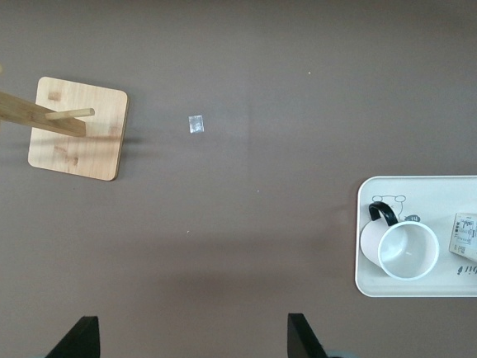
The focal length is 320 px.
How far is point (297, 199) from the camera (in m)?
0.573
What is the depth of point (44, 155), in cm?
57.0
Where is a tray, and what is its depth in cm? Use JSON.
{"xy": [430, 200], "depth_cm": 56.6}
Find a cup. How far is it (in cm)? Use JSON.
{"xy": [404, 247], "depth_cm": 57.4}
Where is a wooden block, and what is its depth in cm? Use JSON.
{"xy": [91, 156], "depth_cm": 56.8}
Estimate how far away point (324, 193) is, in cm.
57.1
